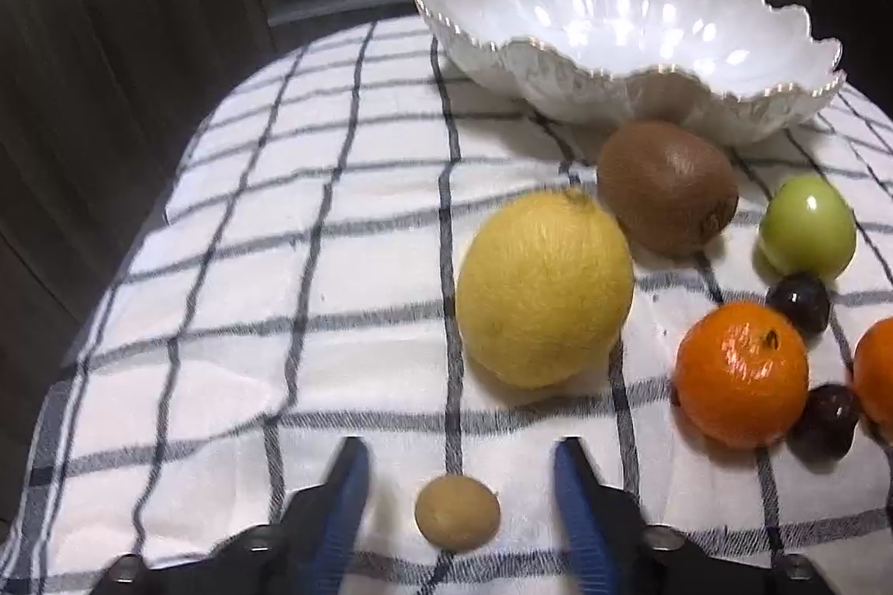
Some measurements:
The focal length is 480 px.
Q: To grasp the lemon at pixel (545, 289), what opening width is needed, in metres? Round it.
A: That'd be about 0.05 metres.
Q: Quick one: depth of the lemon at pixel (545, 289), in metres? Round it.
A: 0.12 metres, roughly.
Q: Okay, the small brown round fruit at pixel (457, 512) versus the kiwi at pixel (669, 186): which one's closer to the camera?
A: The small brown round fruit is closer to the camera.
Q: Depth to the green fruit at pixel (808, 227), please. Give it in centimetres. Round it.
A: Close to 15 centimetres.
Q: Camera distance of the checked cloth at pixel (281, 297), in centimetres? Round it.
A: It's roughly 19 centimetres from the lens.
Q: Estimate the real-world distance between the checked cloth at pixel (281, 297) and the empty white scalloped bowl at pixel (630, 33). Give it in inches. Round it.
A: It's about 14 inches.
